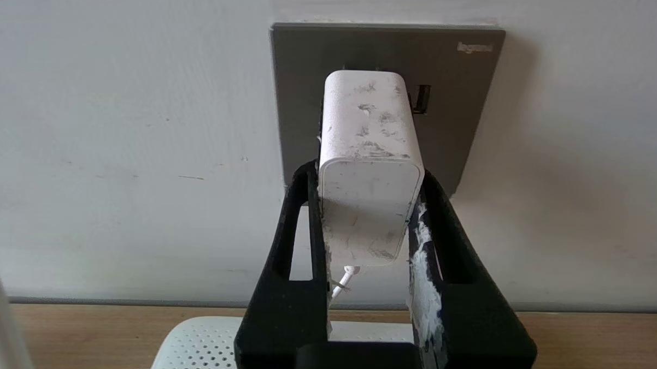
1. Straight-line distance, the spot at pixel (123, 294) to the adapter at pixel (369, 153)? In cm, please.
25
2. Need depth of the dark grey wall socket at pixel (462, 108) from the camera. In cm, please.
16
3. Could you estimate how far the adapter at pixel (369, 153) is from the camera? In cm, please.
10
4. What depth does the camera see the spot at pixel (512, 147) at? In cm, please.
19
